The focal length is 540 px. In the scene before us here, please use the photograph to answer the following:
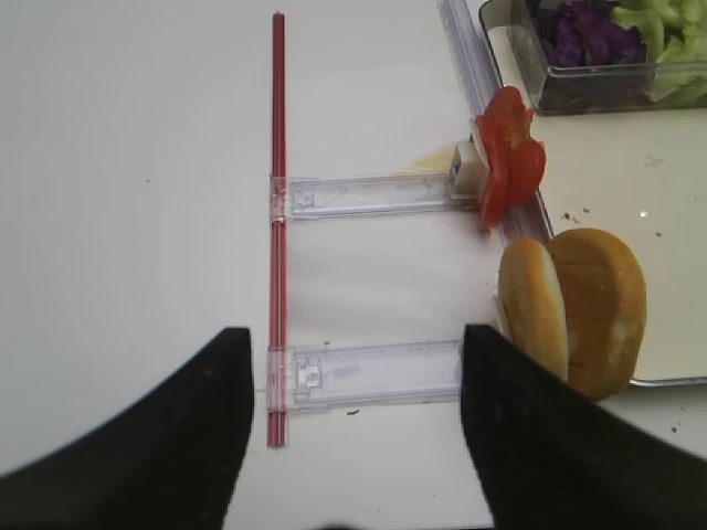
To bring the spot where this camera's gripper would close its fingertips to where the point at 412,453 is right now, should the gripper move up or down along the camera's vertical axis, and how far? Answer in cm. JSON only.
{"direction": "down", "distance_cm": 9.3}

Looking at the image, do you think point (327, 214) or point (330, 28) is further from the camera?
point (330, 28)

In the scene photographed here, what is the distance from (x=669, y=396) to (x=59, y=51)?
55.5 centimetres

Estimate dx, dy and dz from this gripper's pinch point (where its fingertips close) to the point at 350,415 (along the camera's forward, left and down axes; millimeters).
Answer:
(198, 4, 76)

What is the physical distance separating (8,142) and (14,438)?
24.2 cm

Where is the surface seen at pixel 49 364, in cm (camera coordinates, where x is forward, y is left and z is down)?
(33.6, 18.8, 7.7)

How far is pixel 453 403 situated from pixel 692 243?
20.8 cm

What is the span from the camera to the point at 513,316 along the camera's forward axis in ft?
0.93

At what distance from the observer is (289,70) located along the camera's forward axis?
482 mm

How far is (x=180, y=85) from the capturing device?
18.54 inches

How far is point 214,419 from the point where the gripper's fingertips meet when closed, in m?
0.04

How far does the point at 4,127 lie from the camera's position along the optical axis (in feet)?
1.46

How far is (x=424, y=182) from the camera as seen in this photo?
1.355 feet

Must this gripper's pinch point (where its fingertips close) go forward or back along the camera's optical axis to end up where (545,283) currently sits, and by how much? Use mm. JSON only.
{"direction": "forward", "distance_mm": 133}

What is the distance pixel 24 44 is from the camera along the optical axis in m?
0.50

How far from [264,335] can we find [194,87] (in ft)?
0.80

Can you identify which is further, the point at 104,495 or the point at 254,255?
the point at 254,255

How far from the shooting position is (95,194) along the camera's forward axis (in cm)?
40.7

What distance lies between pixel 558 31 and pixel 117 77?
0.39 m

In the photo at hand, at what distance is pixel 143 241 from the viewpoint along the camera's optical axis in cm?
38.4

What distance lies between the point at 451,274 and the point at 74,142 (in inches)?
12.35

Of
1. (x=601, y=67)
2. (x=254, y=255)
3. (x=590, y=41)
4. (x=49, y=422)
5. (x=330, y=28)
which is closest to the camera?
(x=49, y=422)

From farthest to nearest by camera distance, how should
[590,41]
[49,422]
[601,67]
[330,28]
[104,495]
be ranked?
[330,28]
[590,41]
[601,67]
[49,422]
[104,495]

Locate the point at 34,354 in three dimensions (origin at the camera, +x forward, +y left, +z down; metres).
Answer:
(0.340, 0.199, 0.072)

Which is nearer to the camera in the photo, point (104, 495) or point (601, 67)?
point (104, 495)

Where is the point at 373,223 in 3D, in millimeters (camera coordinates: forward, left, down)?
(392, -14, -11)

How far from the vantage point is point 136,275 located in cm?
37.0
